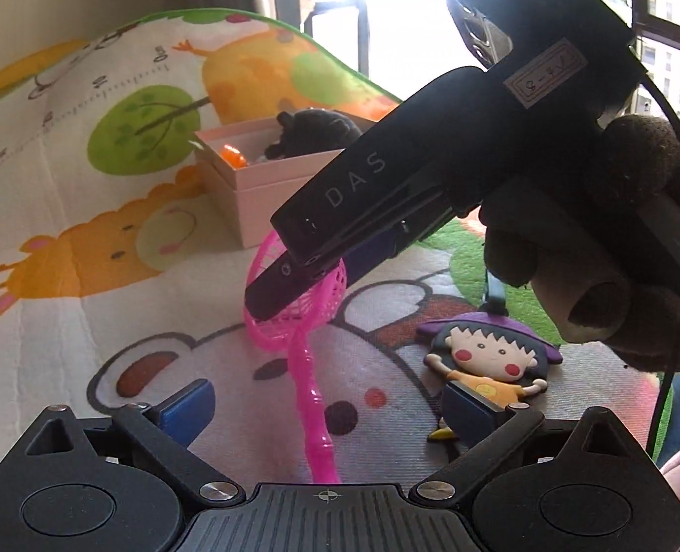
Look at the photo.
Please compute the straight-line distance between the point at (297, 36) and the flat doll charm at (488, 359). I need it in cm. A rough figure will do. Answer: 59 centimeters
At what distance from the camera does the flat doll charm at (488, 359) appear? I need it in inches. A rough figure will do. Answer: 7 inches
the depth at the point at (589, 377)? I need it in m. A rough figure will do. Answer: 0.18 meters
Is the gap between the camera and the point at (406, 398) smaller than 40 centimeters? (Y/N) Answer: Y
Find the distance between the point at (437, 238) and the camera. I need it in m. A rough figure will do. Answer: 0.32 meters
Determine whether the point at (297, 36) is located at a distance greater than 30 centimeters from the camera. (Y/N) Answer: Y
